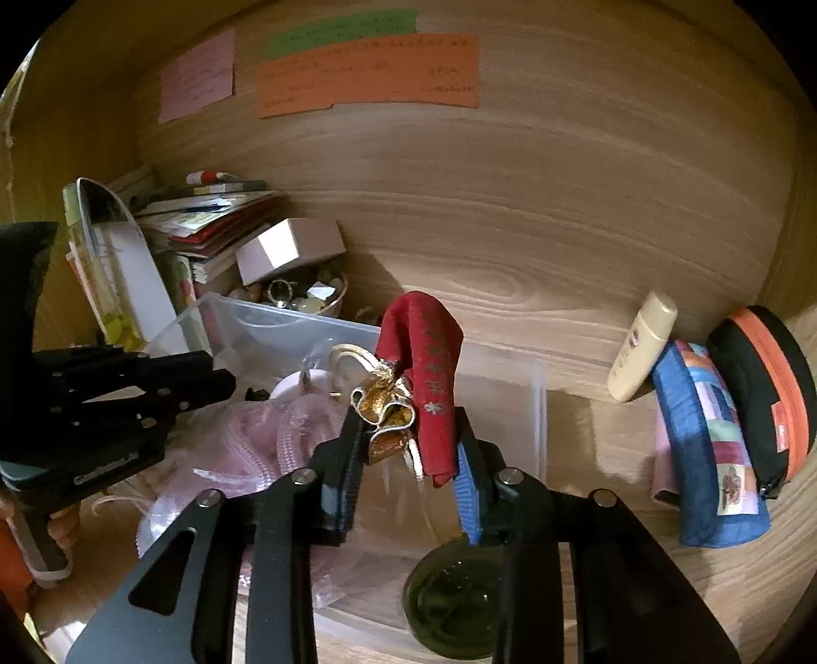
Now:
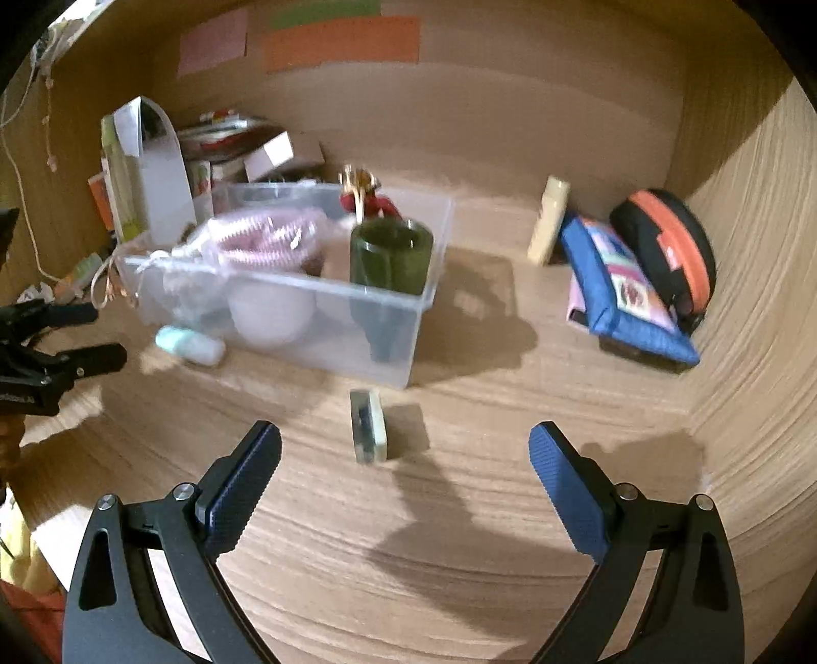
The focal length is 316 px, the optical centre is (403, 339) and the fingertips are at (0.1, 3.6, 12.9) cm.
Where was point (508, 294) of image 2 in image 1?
[588, 456]
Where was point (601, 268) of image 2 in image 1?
[707, 456]
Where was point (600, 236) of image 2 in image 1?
[704, 387]
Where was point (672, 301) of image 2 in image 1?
[768, 486]
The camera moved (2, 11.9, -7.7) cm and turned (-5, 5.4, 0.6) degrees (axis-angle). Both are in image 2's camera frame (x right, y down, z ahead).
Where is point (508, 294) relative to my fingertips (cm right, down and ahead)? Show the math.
Match in image 1: (588, 456)
Lens distortion: too large to triangulate
Depth by eye: about 28.8 cm
Right of the camera: about 10.1 cm
Down from the camera: about -4.3 cm
From the fingertips = (right, down, depth) - fingertips = (10.1, -4.3, 28.8) - (0.1, 3.6, 12.9) = (10.0, -7.9, 15.9) cm
Would the fingertips close on that exact spot? no
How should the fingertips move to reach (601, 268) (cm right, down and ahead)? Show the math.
Match in image 1: (707, 456)
Lens distortion: too large to triangulate
Depth by eye: about 22.0 cm
Right of the camera: about 16.4 cm
Down from the camera: about -5.9 cm
From the fingertips = (right, down, depth) - fingertips = (16.4, -5.9, 22.0) - (0.1, 3.6, 12.9) = (16.3, -9.5, 9.1) cm
Would the fingertips close on that exact spot? no
